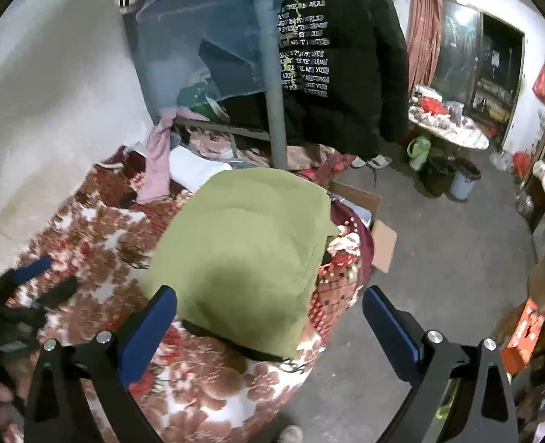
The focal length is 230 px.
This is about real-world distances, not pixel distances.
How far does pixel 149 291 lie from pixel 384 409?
1121 mm

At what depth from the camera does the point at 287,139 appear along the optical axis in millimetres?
794

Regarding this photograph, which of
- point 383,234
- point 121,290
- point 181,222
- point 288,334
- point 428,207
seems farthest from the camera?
point 428,207

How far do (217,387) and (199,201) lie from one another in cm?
43.5

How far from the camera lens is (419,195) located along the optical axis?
163.6cm

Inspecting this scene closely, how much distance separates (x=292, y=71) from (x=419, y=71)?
295.1 centimetres

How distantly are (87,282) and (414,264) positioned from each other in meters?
1.697

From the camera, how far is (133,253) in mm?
715

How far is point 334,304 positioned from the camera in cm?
52.7

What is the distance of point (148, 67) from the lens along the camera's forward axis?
0.889m

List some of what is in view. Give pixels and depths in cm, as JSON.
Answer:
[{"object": "black printed jacket", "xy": [331, 59], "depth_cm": 47.4}, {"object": "grey post", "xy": [274, 96], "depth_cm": 61.3}]

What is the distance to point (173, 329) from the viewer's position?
0.515 metres

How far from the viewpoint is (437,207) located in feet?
5.008

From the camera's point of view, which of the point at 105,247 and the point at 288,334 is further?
the point at 105,247

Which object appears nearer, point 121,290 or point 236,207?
point 236,207

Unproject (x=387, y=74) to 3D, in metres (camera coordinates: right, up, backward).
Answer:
(0.324, 0.417, -0.490)

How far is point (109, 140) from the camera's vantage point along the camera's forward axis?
3.080ft

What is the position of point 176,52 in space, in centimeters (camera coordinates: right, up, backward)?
(-49.1, 86.8, -86.6)
